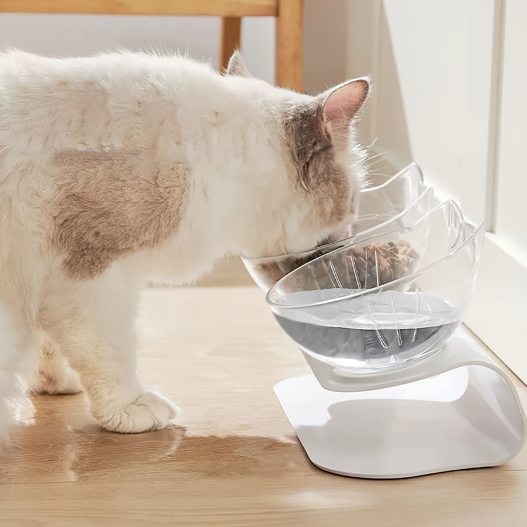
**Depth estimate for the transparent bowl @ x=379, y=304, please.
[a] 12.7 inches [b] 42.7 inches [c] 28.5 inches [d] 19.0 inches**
c

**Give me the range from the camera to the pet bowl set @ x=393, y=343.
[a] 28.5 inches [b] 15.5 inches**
a

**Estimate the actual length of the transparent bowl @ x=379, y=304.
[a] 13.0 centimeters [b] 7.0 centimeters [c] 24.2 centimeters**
a

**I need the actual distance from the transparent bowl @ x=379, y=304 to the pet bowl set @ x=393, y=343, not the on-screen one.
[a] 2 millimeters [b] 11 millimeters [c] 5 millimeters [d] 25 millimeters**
d

